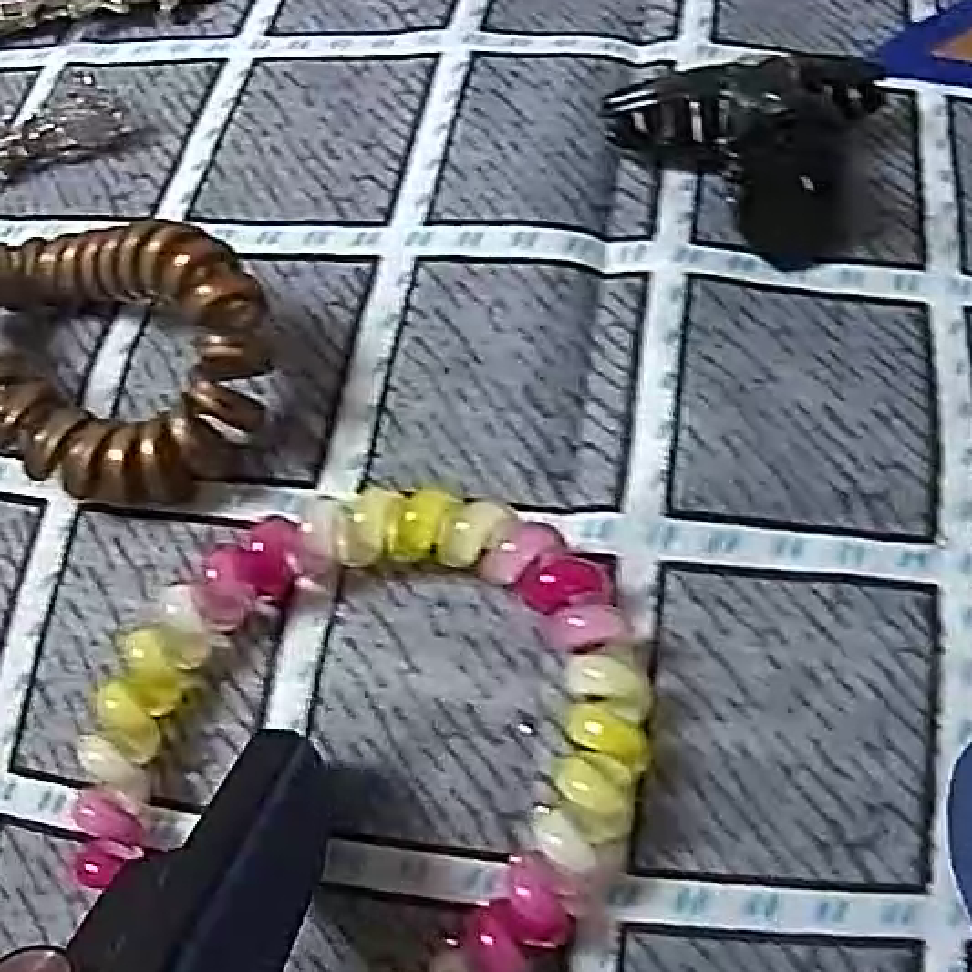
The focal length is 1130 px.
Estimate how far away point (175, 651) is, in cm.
12.6
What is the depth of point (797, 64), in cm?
15.6
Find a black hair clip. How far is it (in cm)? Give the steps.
Pixel: (770, 126)
Endpoints: (611, 91), (842, 170)
Apparent size = √((842 − 611)² + (170 − 91)²) = 244 px
Physical size ≈ 3.6 cm
Depth = focal length × physical size ÷ apparent size = 1130 × 3.6 ÷ 244 = 16.7 cm
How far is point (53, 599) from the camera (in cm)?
13.4
